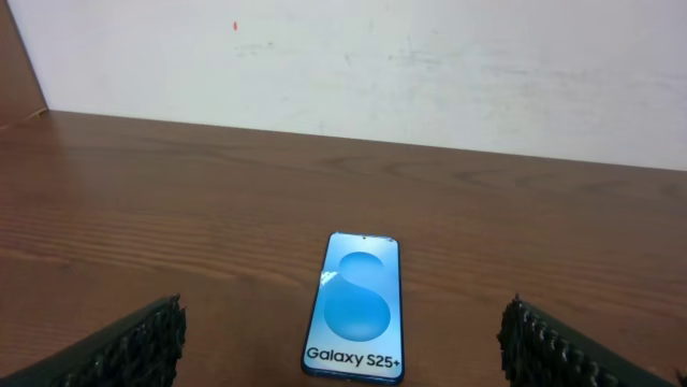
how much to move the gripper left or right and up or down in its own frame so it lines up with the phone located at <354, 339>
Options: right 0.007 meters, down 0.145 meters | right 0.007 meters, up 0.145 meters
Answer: right 0.007 meters, down 0.145 meters
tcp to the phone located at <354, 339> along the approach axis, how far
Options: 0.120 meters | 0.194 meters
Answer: 0.120 meters
